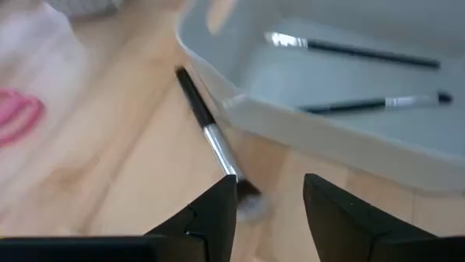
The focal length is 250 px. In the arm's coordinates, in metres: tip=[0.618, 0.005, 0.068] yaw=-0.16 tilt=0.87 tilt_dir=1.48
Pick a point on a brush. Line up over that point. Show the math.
Brush: at (206, 125)
Spot straight below the gripper: (274, 220)
Offset right in the image ~ -0.047 m
Offset up in the image ~ 0.068 m
Image right, in the arm's axes = (cos(yaw), sin(yaw)) = (cos(-0.16), sin(-0.16)) = (0.987, -0.159)
Image up, in the arm's axes = (-sin(yaw), cos(yaw)) = (0.159, 0.987)
Move = offset right * image right + offset up * image up = -0.047 * (0.987, -0.159) + 0.068 * (0.159, 0.987) = (-0.036, 0.075) m
Target = tip + move = (0.618, 0.005) + (-0.036, 0.075) = (0.582, 0.080) m
Distance to move = sqrt((-0.036)**2 + 0.075**2) = 0.083 m
Lined up to begin with (within 0.02 m)? 0.083 >= 0.02, so no
